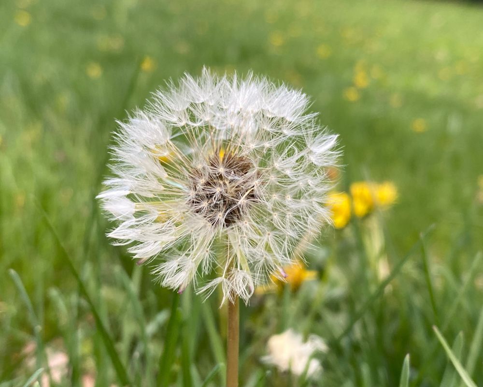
The surface at (x=159, y=116) from the white seed puff at (x=220, y=182), distance? -> Approx. 0.021 meters
Checking: how far is the white seed puff at (x=220, y=182) from my camera right now? -> Approx. 0.143 meters
How far away from the viewer does the surface at (x=266, y=237) sit? -> Approx. 0.140 meters
